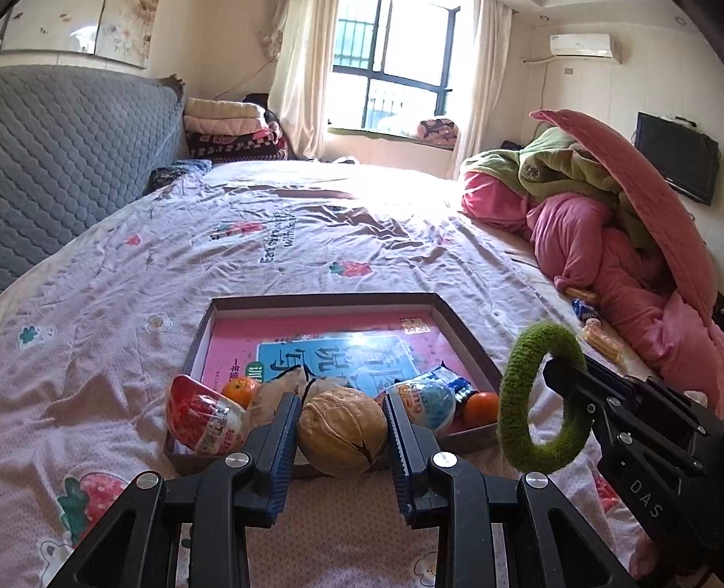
Find the distance between the walnut located at (342, 431) and the camera. Give it in centimeters.
9.1cm.
How far does point (169, 495) lie from the point of view of this shot? Give it in centimeters.
5.3cm.
Does the gap between the lens and the bed located at (300, 240) exceed 30cm?
Yep.
Which object, the pink booklet located at (320, 340) or the red snack packet located at (201, 419), has more distance to the camera?
The pink booklet.
If I'm looking through this camera, how far away is point (280, 86)? Give it in centimeters.
208.9cm.
which one is more distant point (333, 76) or the shallow box located at (464, 340)
Point (333, 76).
What's the distance to point (205, 254) from the camera position? Give it in centimeters.
49.2cm.
